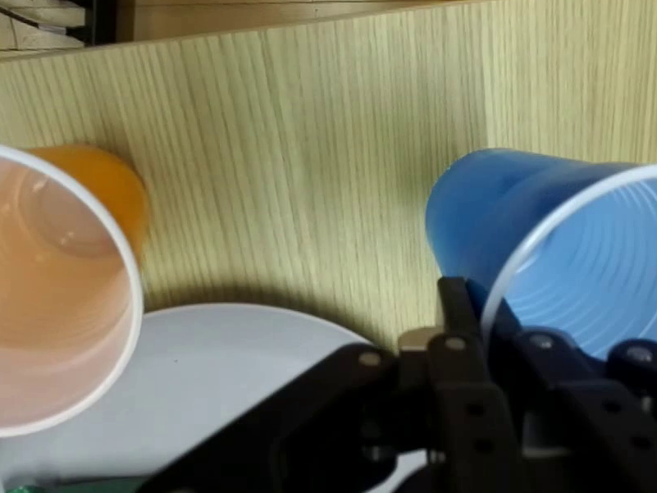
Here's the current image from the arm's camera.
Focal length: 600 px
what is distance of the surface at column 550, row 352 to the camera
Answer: 120 millimetres
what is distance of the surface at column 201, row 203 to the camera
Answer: 297 millimetres
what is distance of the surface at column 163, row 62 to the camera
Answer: 277 millimetres
